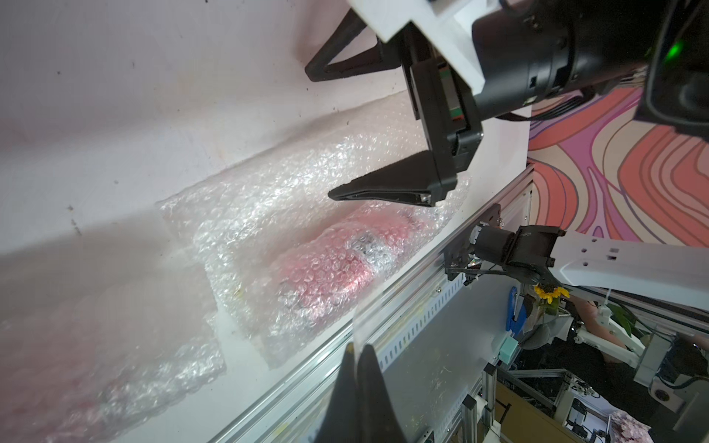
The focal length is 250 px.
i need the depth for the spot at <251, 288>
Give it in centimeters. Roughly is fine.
Around 22 centimeters.
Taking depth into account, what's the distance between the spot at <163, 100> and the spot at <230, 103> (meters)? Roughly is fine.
roughly 0.04 meters
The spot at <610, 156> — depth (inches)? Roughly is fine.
Roughly 20 inches.
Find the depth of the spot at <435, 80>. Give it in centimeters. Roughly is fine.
The depth is 15 centimeters.
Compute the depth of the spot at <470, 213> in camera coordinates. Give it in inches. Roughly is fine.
I'd estimate 18 inches.
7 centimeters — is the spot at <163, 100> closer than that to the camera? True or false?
False
